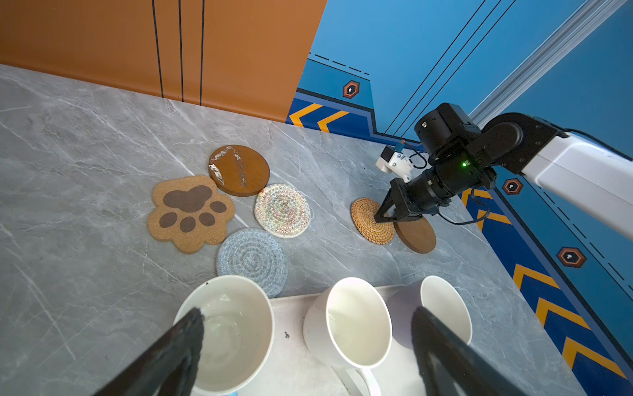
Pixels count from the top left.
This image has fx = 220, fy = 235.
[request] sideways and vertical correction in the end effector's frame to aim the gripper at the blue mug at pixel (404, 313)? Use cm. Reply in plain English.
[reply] It's 14.4 centimeters to the right and 20.5 centimeters down.
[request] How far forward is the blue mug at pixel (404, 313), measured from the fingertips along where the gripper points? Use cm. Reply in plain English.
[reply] It's 15.5 centimeters.
